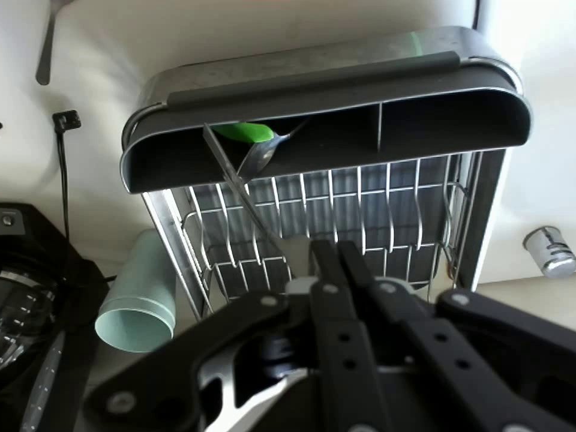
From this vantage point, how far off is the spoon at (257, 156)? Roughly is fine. 326 mm
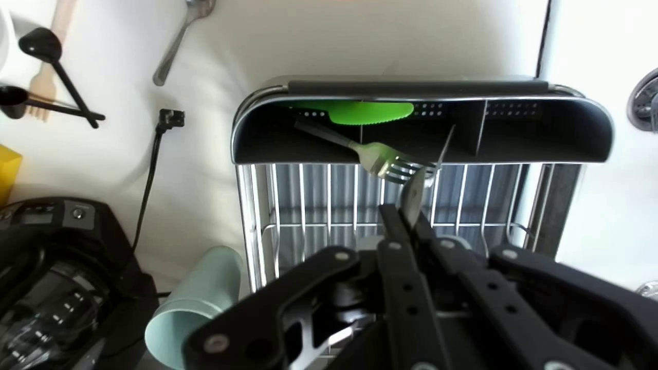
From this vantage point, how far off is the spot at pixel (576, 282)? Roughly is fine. 106 mm
